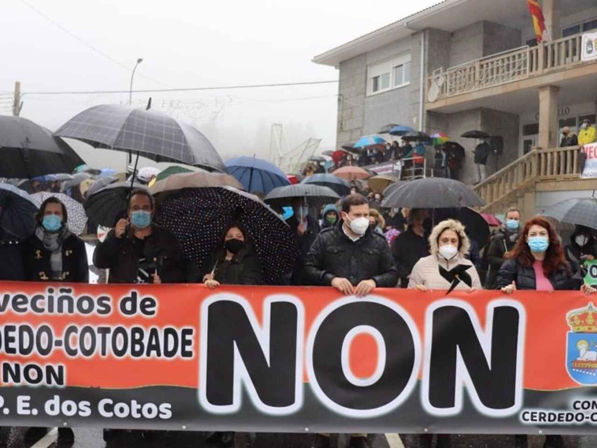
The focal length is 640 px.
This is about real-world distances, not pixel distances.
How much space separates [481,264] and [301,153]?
26.0 m

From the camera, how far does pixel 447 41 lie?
76.5 feet

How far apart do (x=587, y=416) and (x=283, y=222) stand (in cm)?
250

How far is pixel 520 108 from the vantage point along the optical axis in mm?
21675

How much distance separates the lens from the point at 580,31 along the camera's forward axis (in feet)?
65.6

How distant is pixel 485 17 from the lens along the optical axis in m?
21.6

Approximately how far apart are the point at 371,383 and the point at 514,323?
1.05 meters

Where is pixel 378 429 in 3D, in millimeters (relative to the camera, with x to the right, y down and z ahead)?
(531, 1352, 4201)

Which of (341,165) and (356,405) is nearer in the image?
(356,405)

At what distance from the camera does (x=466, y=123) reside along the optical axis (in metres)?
22.5

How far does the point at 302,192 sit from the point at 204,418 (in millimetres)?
3502

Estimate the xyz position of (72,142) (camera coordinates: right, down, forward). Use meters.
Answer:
(-4.73, -1.70, 13.35)

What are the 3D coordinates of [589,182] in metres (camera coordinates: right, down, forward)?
(7.34, -1.04, 16.04)

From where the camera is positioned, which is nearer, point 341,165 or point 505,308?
point 505,308

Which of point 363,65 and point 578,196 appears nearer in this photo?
point 578,196

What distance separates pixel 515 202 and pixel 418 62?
25.6 ft

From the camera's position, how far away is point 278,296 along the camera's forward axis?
425cm

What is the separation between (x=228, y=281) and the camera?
471 cm

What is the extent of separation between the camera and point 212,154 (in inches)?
192

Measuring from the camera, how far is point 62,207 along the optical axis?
5034 millimetres

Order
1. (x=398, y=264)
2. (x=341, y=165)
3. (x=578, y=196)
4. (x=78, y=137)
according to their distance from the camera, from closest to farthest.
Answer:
(x=78, y=137), (x=398, y=264), (x=578, y=196), (x=341, y=165)

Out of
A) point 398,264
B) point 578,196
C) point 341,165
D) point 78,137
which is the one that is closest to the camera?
point 78,137

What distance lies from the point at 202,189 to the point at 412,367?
209 cm
